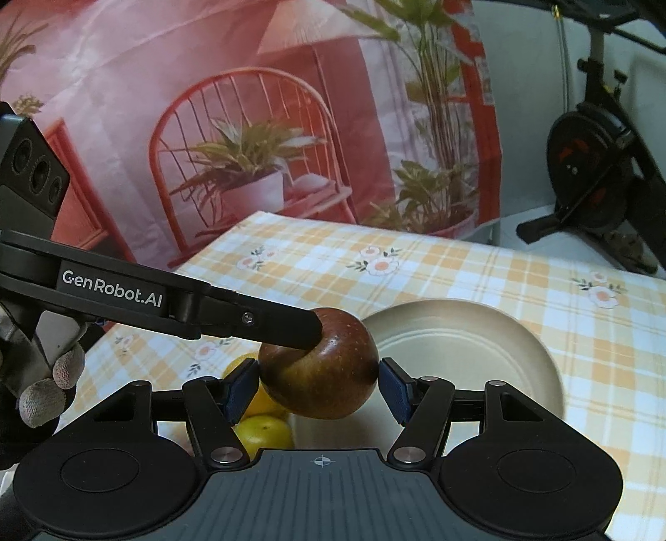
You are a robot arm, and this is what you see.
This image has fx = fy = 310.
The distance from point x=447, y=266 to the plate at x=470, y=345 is 13 cm.
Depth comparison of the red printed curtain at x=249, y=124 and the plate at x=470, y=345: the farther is the red printed curtain.
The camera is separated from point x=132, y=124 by 48 cm.
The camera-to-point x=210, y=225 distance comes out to 66 cm.
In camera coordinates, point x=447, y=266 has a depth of 34 cm.
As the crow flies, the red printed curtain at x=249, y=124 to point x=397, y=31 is 42 cm.
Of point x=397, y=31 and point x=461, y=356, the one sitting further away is point x=397, y=31.
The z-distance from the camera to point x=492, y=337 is 23 cm.
